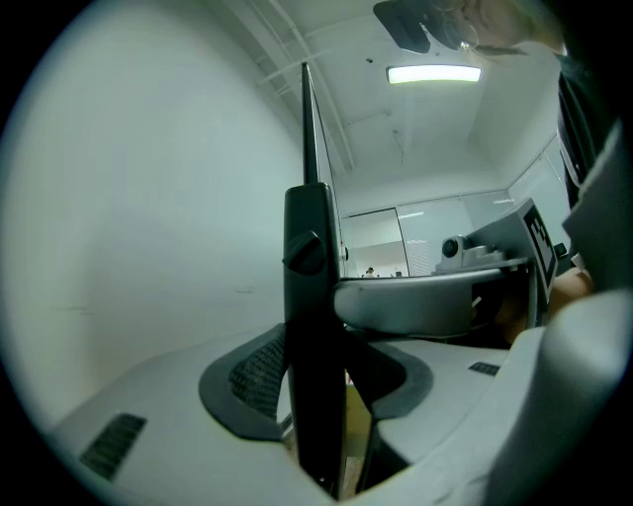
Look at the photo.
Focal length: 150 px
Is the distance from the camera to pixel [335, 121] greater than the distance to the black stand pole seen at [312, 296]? Yes.
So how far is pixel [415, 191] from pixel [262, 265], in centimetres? 258.3 cm.
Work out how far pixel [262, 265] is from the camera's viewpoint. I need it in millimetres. 809 mm.
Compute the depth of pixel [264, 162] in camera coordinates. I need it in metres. 0.957 m.
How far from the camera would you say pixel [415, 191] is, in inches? 82.8 in.
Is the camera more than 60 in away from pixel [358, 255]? Yes.
